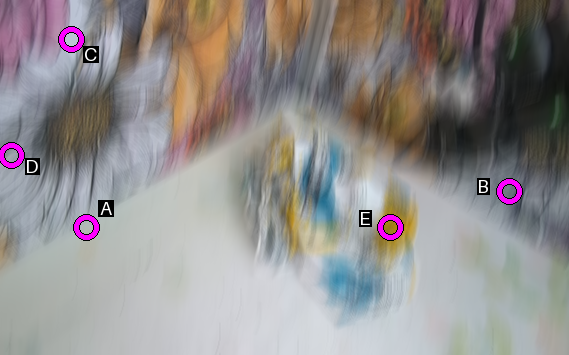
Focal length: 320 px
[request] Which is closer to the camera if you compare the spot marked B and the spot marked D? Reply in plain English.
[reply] In the comparison between the spot marked B and the spot marked D, the closer to the camera is the spot marked D.
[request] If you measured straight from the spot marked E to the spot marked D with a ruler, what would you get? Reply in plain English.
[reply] Going straight from the spot marked E to the spot marked D covers 492 millimetres.
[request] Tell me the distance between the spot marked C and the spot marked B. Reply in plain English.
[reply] The direct distance between the spot marked C and the spot marked B works out to 815 millimetres.
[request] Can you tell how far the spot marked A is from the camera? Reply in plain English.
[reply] The z-distance from the camera to the spot marked A is 456 millimetres.
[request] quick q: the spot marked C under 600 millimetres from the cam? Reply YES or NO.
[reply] YES
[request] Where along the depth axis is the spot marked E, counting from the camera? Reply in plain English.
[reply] The image puts the spot marked E at a depth of 436 millimetres.
